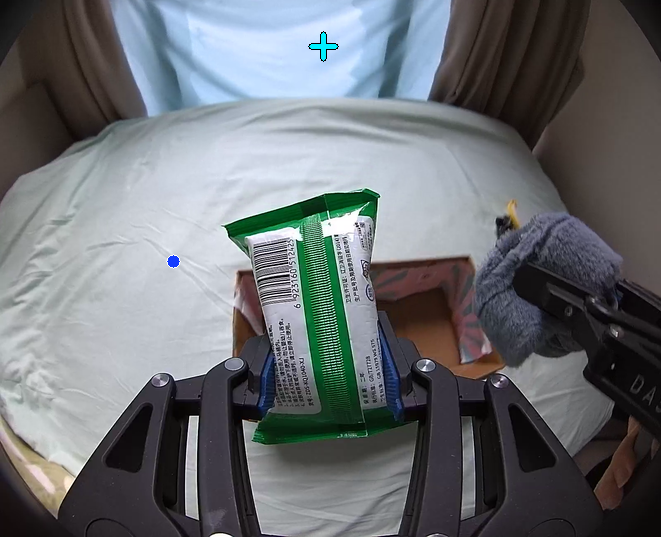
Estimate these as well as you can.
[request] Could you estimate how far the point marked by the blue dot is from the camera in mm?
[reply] 392
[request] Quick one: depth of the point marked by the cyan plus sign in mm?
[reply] 686
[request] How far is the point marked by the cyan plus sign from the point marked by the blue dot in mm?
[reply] 854
